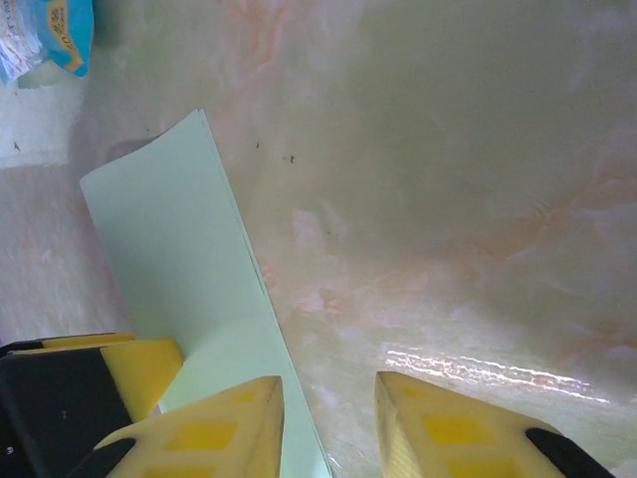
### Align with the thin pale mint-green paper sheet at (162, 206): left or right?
left

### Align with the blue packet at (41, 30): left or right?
left

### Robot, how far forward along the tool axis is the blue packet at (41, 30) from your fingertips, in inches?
5.2 inches

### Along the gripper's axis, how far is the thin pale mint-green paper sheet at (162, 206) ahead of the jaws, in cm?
11.1 centimeters

